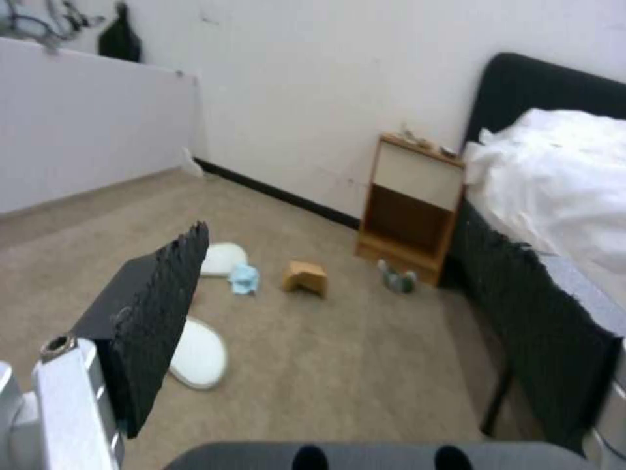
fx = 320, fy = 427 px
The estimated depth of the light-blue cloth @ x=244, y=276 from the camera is 104.9 cm.
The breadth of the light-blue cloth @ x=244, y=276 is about 9.8 cm.
